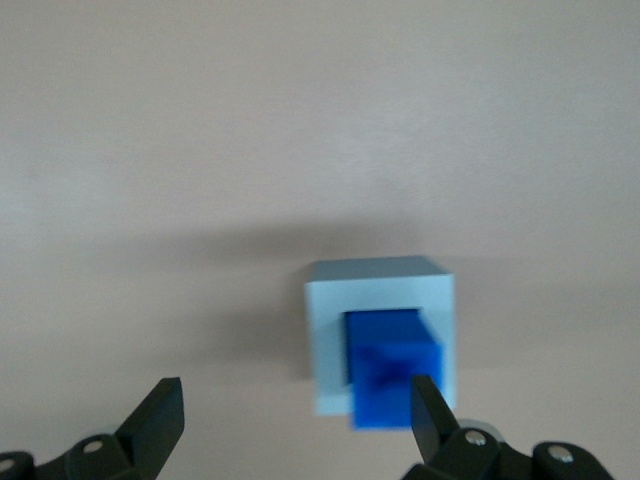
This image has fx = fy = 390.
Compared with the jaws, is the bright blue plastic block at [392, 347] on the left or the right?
Confirmed: right.
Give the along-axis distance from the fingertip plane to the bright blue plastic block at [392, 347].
I'd say 33 mm.
